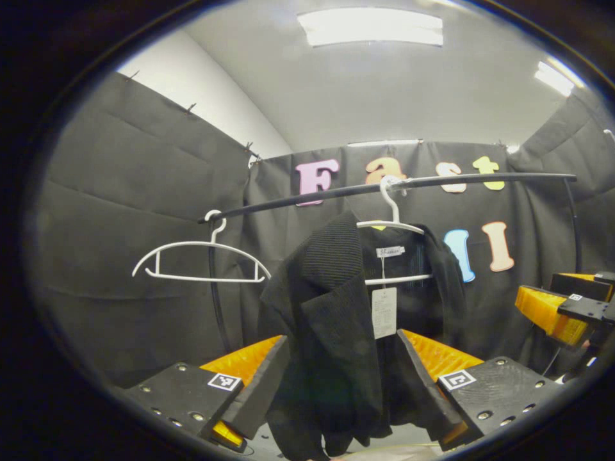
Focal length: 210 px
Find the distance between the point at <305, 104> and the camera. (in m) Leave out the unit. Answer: 2.05
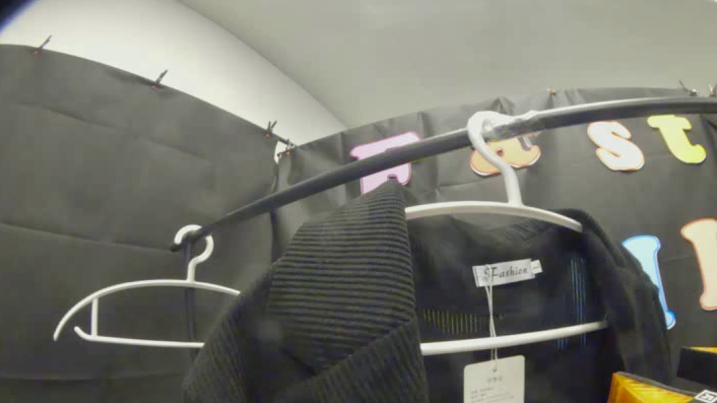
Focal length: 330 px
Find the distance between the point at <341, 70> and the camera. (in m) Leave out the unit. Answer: 2.44
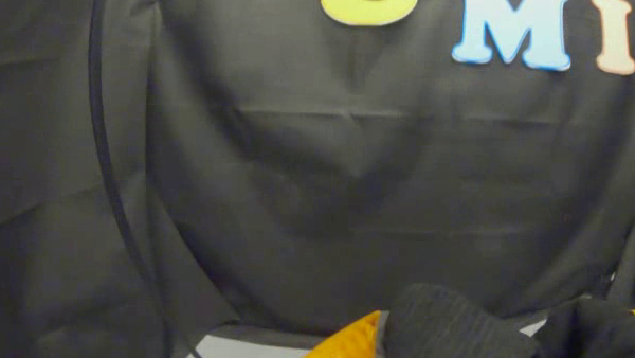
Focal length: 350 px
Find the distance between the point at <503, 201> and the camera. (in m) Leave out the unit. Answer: 0.48
